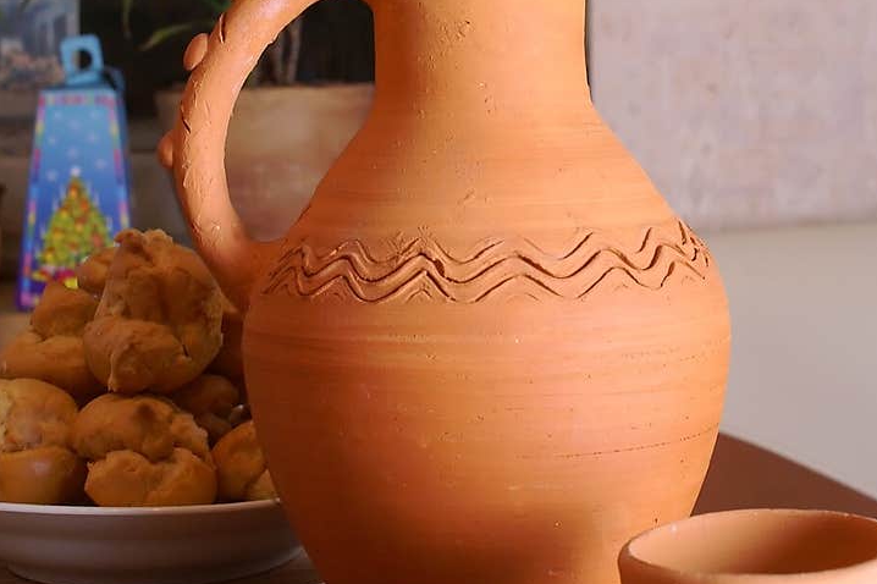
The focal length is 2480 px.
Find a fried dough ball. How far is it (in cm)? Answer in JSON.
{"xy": [153, 317], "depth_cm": 78.2}
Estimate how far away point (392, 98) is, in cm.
71.1
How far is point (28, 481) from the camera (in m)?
0.77
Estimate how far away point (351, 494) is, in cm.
67.8
